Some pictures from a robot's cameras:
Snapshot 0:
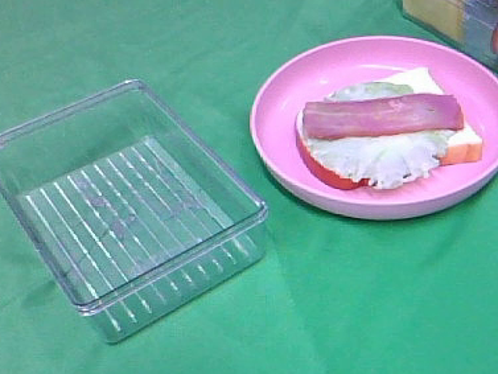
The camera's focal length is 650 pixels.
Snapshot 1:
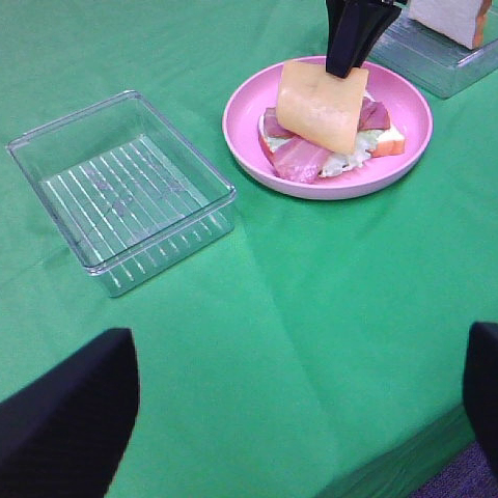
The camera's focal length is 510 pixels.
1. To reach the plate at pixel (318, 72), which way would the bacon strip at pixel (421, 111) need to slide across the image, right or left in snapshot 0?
Left.
